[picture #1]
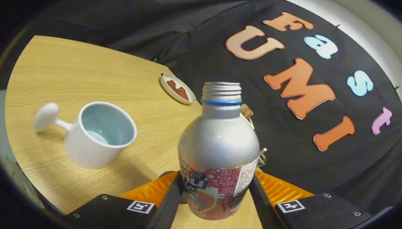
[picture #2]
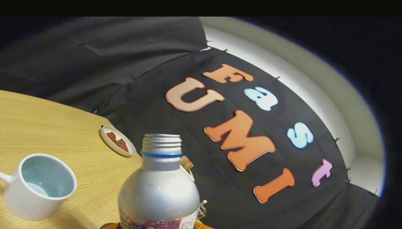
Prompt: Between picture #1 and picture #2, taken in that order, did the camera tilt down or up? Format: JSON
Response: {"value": "up"}

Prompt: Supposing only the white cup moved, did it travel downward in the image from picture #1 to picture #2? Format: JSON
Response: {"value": "yes"}

